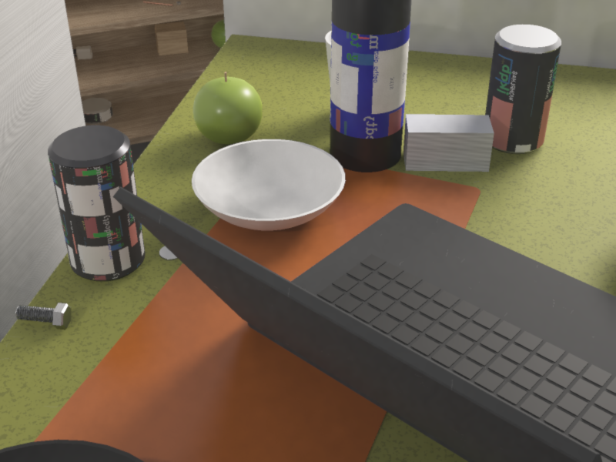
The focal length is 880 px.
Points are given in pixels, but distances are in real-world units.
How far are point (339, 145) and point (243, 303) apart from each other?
1.074 ft

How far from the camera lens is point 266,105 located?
3.384 ft

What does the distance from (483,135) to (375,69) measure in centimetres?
13.4

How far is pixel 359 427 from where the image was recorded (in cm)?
62.6

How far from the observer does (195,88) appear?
1068 mm

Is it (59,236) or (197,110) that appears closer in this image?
(197,110)

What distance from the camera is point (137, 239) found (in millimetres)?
760

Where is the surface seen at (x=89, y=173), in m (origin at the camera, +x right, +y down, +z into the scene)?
(-0.173, -0.045, 0.695)

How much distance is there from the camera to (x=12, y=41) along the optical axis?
1.125 m

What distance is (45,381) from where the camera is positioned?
66.5 cm

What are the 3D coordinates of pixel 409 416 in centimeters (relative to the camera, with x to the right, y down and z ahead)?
(6.9, 12.7, 59.9)

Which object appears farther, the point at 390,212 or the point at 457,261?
the point at 390,212

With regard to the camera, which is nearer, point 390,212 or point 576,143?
point 390,212

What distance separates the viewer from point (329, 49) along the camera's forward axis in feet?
3.116

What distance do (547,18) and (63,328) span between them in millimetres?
719

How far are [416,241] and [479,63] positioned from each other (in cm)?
42.1

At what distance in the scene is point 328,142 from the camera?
0.960 m
